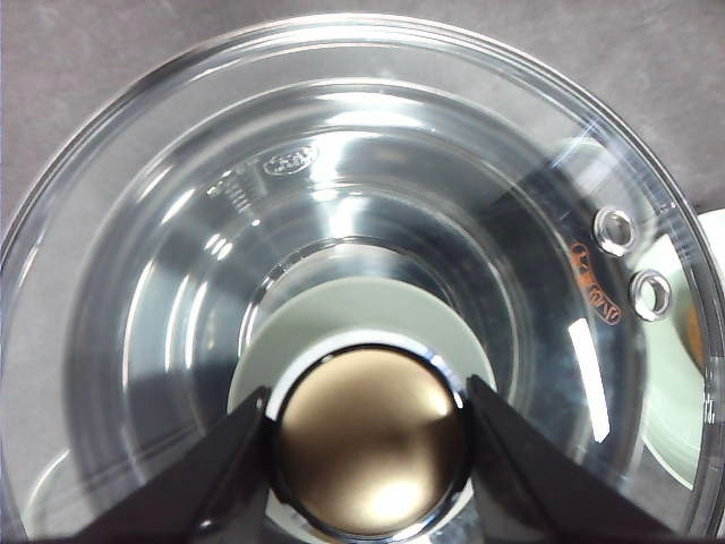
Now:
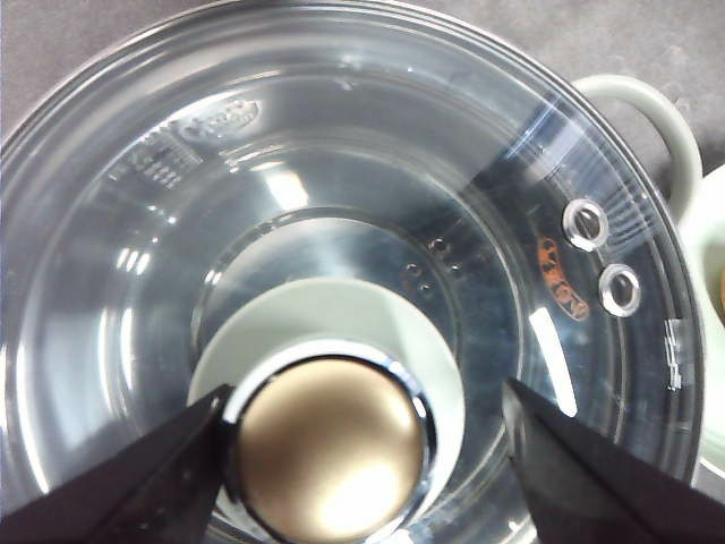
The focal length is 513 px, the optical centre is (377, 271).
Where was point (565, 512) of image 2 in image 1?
on the gripper
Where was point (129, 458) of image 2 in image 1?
on the gripper
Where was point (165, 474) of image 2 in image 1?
on the gripper
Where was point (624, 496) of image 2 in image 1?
on the gripper
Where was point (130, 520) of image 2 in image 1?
on the gripper
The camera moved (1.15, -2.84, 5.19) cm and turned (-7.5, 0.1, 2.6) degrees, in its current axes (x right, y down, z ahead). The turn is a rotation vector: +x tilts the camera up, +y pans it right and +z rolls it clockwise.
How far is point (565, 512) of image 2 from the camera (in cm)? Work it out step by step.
Same point in image 1: it moves with the camera, so can't triangulate
Depth ~ 9.4 cm
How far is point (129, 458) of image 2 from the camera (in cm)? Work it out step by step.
Same point in image 1: it moves with the camera, so can't triangulate
Depth ~ 8.9 cm
